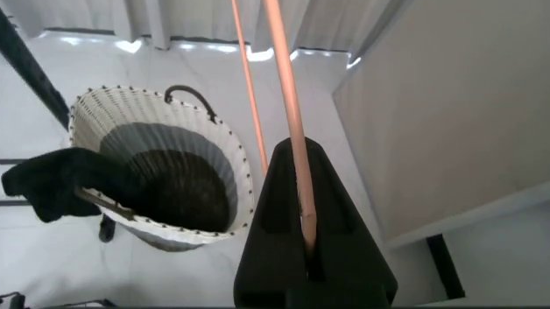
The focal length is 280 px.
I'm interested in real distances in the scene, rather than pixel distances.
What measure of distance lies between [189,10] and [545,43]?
129.2 cm

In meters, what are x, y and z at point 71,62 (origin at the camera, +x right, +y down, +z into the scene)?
(-0.911, -0.412, 1.245)

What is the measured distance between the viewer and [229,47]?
1498 millimetres

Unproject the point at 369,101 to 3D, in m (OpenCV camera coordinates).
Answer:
(0.420, -0.239, 1.274)

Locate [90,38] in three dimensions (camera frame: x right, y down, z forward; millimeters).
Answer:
(-873, -548, 1319)

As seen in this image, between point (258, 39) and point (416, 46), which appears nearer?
point (416, 46)

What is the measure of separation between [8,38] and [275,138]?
96.3cm

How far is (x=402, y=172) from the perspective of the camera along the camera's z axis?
1107 mm

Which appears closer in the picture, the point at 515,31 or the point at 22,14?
the point at 515,31

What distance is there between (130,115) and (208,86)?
590 mm

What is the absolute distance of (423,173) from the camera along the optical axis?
1020mm

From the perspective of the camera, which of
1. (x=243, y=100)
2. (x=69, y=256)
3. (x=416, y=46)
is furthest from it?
(x=243, y=100)

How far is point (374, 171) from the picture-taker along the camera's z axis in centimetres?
124.6

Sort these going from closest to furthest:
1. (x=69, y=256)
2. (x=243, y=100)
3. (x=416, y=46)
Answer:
(x=69, y=256) < (x=416, y=46) < (x=243, y=100)

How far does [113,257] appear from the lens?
3.090 feet

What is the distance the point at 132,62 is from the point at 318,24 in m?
0.950

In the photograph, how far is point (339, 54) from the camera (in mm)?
1682

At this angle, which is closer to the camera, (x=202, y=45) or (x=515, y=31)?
(x=515, y=31)

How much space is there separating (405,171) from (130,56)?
4.342 ft

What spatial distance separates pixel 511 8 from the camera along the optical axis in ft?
2.519

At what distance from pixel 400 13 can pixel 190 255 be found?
1.240 m

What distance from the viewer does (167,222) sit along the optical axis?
40.09 inches

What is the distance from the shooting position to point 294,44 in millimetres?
1515
